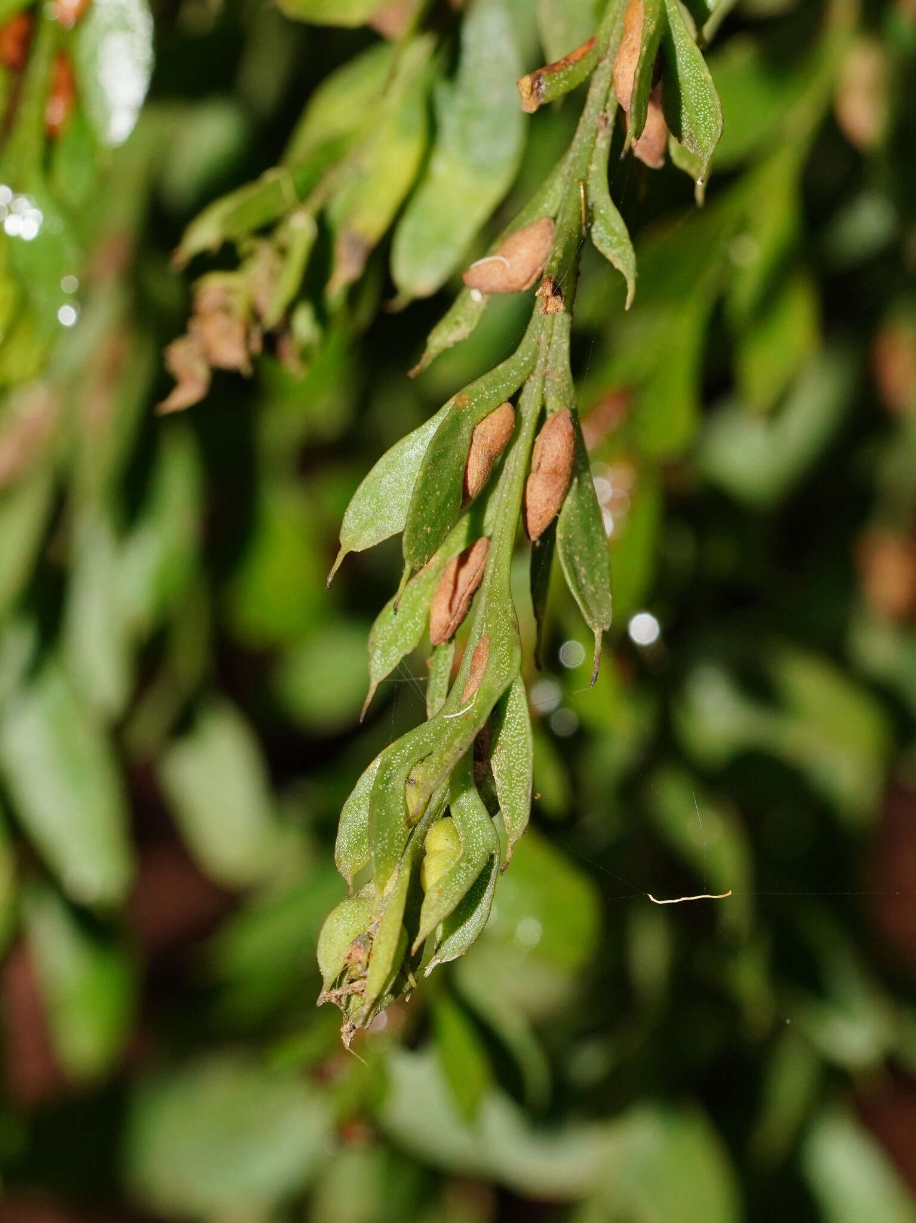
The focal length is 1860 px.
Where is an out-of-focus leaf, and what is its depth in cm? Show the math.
Position in the image: (379, 166)
Edge pixels: (331, 298), (428, 37)
Span in pixels = √((428 - 331)² + (298 - 37)²) = 278 px
True span ≈ 1.6 cm
Depth = focal length × true span / span in pixels = 1860 × 1.6 / 278 = 10.7 cm
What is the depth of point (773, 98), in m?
0.14
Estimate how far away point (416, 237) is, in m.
0.11
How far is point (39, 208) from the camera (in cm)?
10.7
